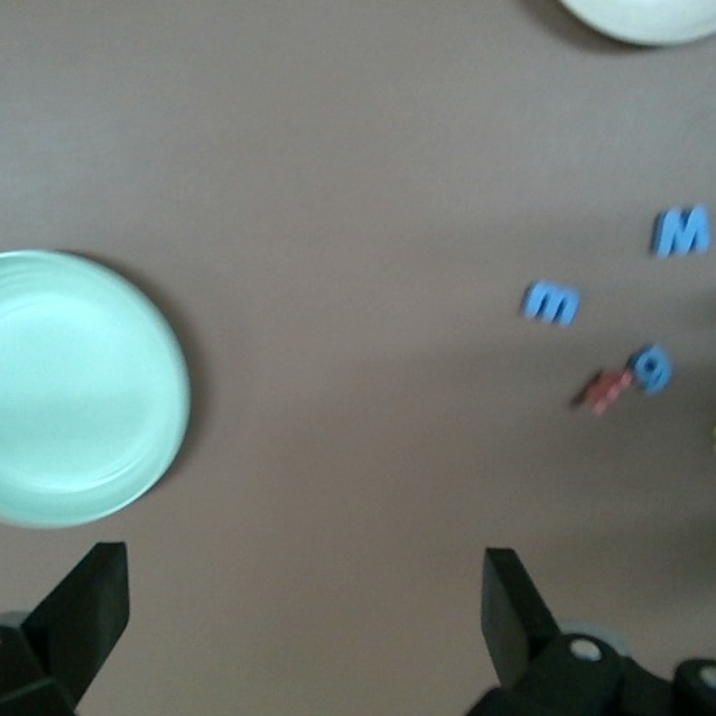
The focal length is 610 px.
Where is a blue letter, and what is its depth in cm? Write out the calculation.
Location: (679, 229)
Opposite edges: (654, 234), (708, 227)
Size in pixels = sqrt((708 - 654)^2 + (234 - 227)^2) = 54 px
Actual size ≈ 4.1 cm
Distance = focal length * actual size / size in pixels = 610 * 4.1 / 54 = 46.3 cm
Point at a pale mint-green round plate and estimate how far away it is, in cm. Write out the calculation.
Location: (36, 374)
Opposite edges: (37, 251), (37, 525)
Size in pixels = 525 - 251 = 274 px
Actual size ≈ 19.9 cm
Distance = focal length * actual size / size in pixels = 610 * 19.9 / 274 = 44.3 cm
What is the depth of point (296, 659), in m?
0.513
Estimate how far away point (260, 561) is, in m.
0.488
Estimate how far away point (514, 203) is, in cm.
43.5
